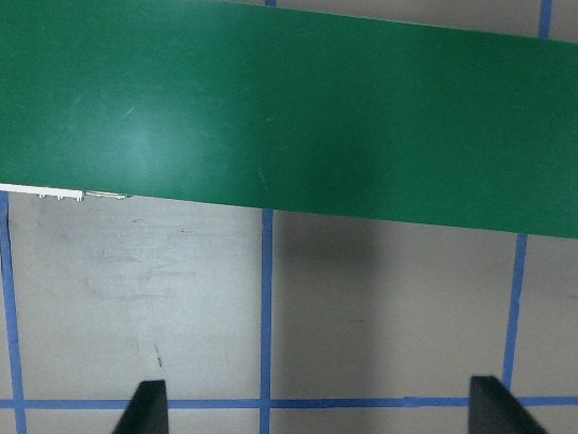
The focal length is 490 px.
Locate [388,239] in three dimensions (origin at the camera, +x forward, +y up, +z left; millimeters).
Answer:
(469, -22, -93)

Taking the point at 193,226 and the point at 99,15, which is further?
the point at 193,226

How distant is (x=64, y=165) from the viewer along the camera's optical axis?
37.0 cm

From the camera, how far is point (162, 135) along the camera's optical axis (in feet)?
1.217

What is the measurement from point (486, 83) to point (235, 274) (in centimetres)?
27.0

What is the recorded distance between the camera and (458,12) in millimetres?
433

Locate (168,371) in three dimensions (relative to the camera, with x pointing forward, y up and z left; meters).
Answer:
(0.483, -0.151, 0.118)

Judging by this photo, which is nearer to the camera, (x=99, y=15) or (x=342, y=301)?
(x=99, y=15)

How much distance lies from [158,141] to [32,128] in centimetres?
9.4

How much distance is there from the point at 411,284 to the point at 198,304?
0.205 metres

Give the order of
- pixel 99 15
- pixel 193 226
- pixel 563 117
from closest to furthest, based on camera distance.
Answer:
pixel 99 15 → pixel 563 117 → pixel 193 226

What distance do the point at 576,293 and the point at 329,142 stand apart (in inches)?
11.88

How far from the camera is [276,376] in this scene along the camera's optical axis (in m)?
0.489

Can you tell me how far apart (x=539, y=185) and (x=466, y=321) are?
159 mm

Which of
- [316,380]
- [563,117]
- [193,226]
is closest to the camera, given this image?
[563,117]

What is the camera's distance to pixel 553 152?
390mm

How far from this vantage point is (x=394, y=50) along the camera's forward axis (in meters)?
0.372

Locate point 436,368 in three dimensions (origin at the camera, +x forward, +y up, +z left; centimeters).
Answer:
(49.5, -15.0, -14.6)

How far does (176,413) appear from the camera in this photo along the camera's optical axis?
491 mm

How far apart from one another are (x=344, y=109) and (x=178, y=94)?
0.126m

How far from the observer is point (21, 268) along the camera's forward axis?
0.456 metres

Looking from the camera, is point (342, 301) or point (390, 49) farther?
point (342, 301)

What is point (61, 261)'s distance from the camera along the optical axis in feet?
1.500
